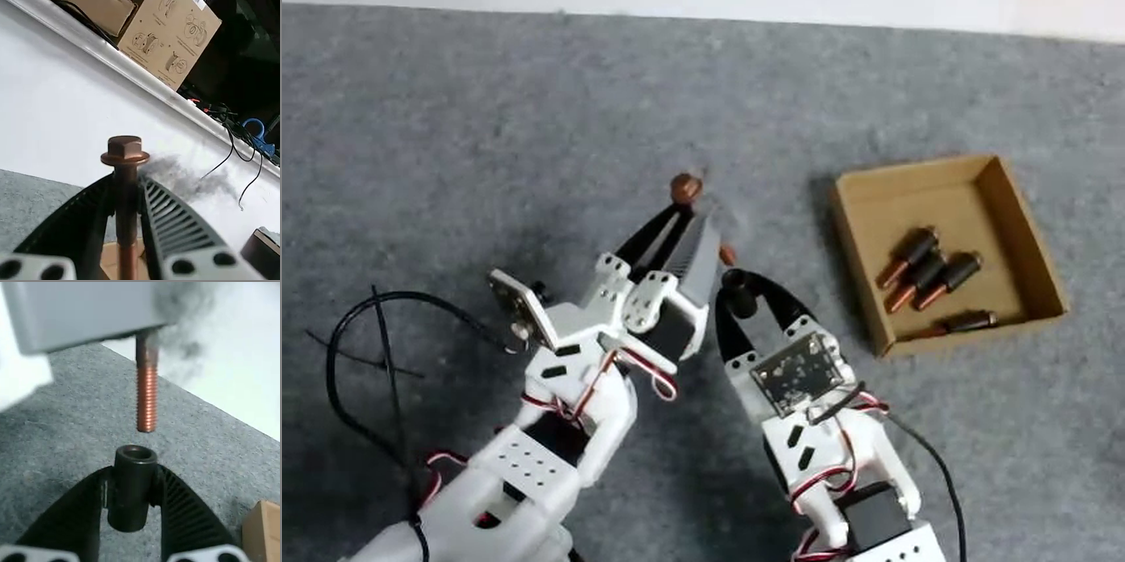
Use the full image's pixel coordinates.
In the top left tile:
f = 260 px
What's the camera's distance to pixel x=206, y=39? Measure in mm. Roughly is fine. Format: JSON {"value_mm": 499}
Of pixel x=42, y=236 and pixel x=205, y=67, which has the smaller depth? Format: JSON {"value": "pixel x=42, y=236"}
What's the distance to pixel x=69, y=58 from the camera position? Measure in mm. Roughly is fine. Format: JSON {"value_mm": 403}
depth from camera for pixel x=207, y=187
Measure in mm. Roughly is fine. Format: JSON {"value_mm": 768}
Range to pixel x=218, y=223? Measure in mm. Roughly is fine. Format: JSON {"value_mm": 901}
Camera distance of pixel x=73, y=210? Measure in mm. Roughly is fine. Format: JSON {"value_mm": 101}
